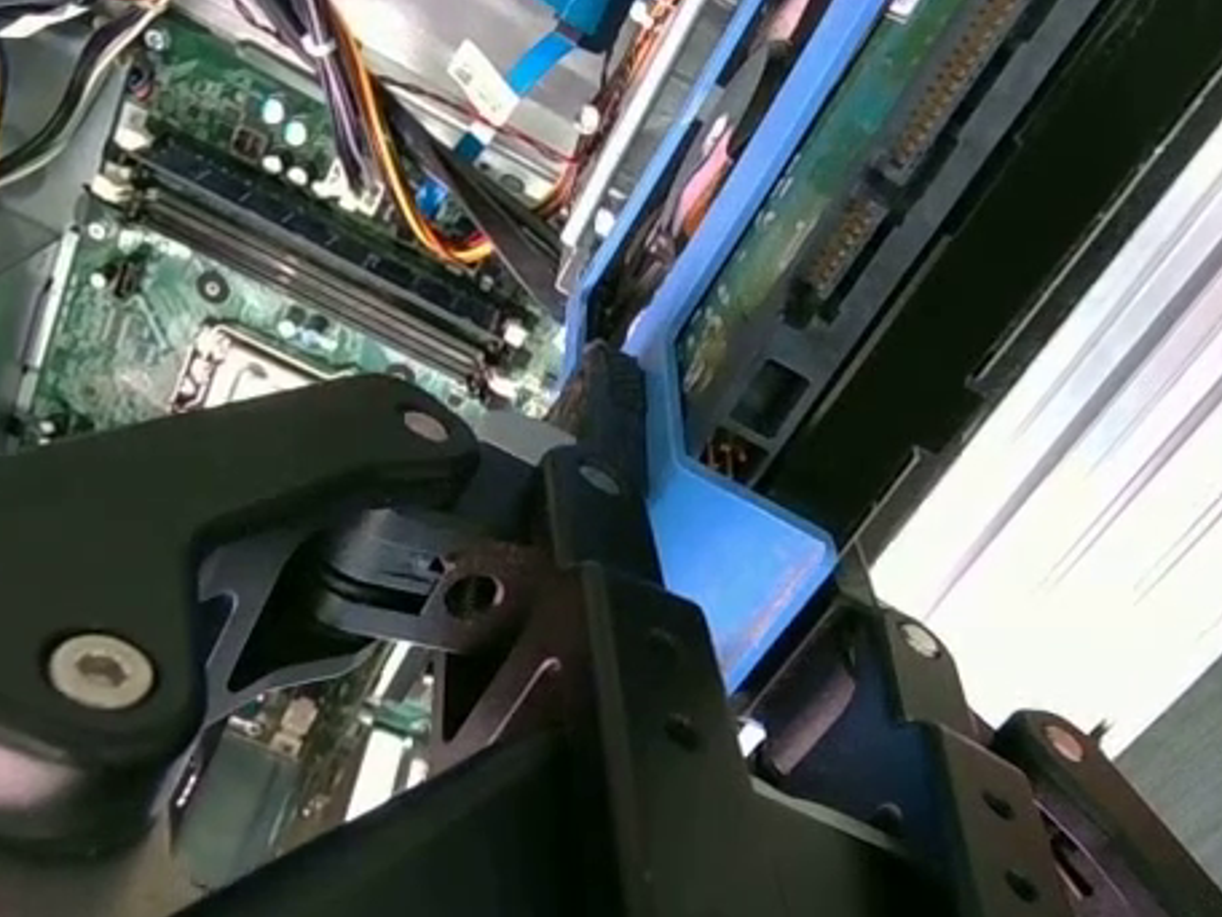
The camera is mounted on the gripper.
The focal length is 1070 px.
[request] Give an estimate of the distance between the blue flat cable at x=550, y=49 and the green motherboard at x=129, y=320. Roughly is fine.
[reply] 20cm
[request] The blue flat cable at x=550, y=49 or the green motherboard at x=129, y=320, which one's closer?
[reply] The blue flat cable
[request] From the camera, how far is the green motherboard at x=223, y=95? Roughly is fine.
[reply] 36cm
